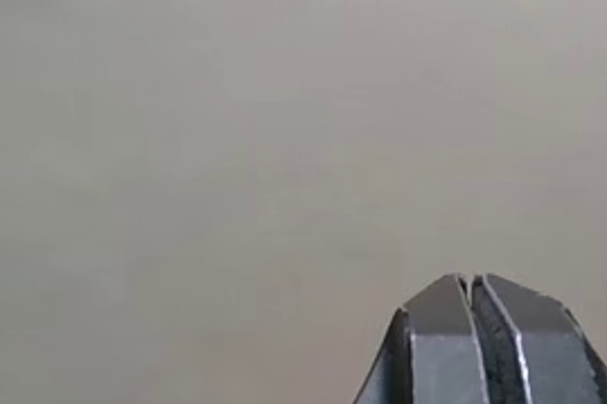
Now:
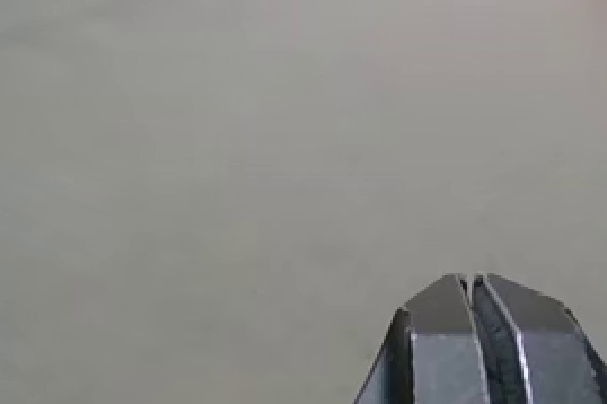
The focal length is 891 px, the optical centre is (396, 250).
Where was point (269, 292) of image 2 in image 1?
[291, 295]
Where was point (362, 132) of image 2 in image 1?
[392, 114]
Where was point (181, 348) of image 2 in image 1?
[190, 361]
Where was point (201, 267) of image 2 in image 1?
[214, 265]
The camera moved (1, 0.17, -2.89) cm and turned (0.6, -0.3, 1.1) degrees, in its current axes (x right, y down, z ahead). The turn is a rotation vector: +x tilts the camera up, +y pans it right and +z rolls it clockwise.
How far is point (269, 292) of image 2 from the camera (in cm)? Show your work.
In image 1: (291, 295)
Lens distortion: small
Without the rotation = (291, 295) rotated by (-0.6, 0.3, -1.1) degrees = (297, 306)
Shift in x = 297 − 269 = 28 px
Pixels from centre = 297 − 396 = -99 px
Depth = (focal length × move right − pixels from centre × move ahead) / shift = (891 × 1 − (-99) × (-2.89)) / 28 = (891 − 286.11) / 28 = 604.89 / 28 = 21.6 cm
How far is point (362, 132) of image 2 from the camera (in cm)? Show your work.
In image 1: (392, 114)
Lens distortion: small
Without the rotation = (392, 114) rotated by (-0.6, 0.3, -1.1) degrees = (394, 124)
Shift in x = 394 − 362 = 32 px
Pixels from centre = 394 − 396 = -2 px
Depth = (focal length × move right − pixels from centre × move ahead) / shift = (891 × 1 − (-2) × (-2.89)) / 32 = (891 − 5.78) / 32 = 885.22 / 32 = 27.7 cm
